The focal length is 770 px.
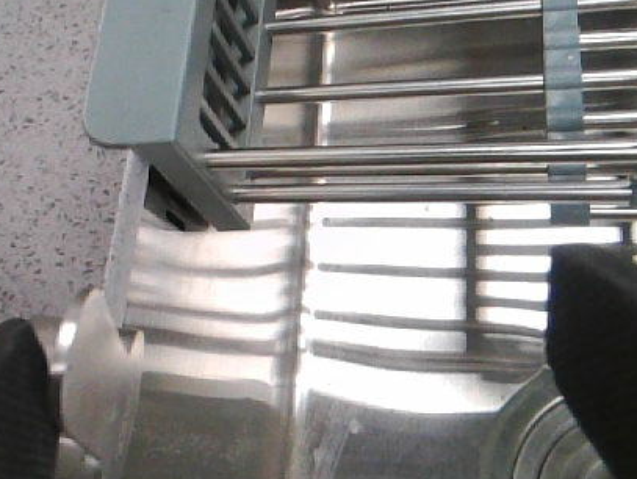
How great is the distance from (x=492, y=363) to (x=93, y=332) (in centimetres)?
31.3

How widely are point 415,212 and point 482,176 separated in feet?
0.48

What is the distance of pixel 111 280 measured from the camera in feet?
0.78

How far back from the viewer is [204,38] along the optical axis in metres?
0.27

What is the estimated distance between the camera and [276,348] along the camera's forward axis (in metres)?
0.41

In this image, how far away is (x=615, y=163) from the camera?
0.27 meters

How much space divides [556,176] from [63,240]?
0.17m

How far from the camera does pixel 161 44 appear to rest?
262mm

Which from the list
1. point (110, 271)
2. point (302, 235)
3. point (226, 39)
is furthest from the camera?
point (302, 235)

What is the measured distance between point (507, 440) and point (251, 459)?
0.414ft

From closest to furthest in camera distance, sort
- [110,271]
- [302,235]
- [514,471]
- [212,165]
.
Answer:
[110,271]
[212,165]
[514,471]
[302,235]

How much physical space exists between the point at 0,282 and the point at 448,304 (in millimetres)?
253

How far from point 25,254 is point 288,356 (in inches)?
7.80

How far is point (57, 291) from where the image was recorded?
23.8cm

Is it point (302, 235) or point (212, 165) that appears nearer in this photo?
point (212, 165)

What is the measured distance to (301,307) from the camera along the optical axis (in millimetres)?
427

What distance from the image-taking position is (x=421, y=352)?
1.379 feet

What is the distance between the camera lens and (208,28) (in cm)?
27.6

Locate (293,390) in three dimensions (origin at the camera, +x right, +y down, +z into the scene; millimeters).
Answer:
(-14, 80, 416)

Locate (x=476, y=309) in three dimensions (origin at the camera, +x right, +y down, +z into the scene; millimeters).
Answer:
(83, 36, 424)

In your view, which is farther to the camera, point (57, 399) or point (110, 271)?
point (110, 271)

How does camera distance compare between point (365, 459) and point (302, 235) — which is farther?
point (302, 235)

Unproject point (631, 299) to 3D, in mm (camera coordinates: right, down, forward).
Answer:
(38, 7, 100)
